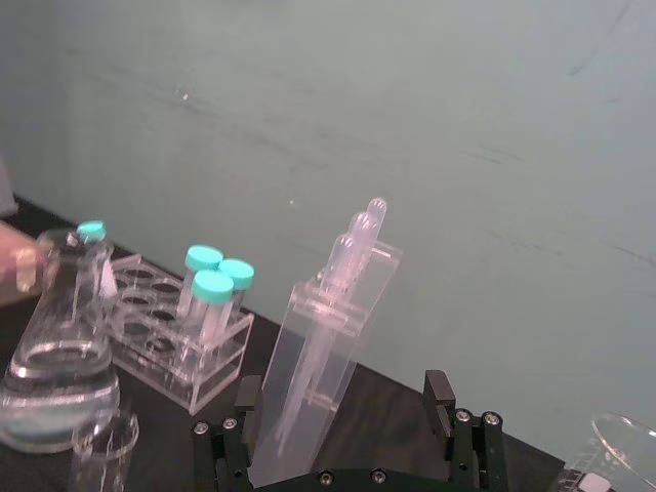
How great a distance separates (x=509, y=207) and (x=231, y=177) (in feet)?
1.951

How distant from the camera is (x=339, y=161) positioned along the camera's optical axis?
0.835 m

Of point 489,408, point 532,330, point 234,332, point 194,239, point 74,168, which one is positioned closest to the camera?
point 234,332

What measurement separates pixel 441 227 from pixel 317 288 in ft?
2.008

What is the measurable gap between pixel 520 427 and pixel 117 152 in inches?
45.02

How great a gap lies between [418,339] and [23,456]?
733mm

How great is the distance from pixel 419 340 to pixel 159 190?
2.361ft

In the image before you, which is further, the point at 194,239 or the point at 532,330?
the point at 194,239

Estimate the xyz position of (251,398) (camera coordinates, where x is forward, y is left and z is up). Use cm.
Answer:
(14.5, 2.7, -5.4)

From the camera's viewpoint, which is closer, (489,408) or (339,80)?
(339,80)

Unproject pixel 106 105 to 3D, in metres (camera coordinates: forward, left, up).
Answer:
(0.989, 0.544, 0.352)

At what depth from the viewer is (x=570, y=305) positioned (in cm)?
75.1

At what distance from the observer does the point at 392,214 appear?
32.53 inches

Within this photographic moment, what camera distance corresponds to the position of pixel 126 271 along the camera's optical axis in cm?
44.8

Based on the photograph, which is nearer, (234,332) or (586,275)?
(234,332)

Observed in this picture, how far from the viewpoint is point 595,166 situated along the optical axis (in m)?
0.680

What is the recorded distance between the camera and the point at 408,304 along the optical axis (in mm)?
867

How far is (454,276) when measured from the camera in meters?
0.816

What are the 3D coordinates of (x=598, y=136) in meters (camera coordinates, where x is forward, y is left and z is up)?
(0.670, -0.455, 0.185)

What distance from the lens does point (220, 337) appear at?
36.2 centimetres

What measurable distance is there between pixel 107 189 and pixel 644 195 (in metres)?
1.173

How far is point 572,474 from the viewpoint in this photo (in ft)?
1.147

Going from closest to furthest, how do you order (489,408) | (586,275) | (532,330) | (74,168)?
(586,275) → (532,330) → (489,408) → (74,168)
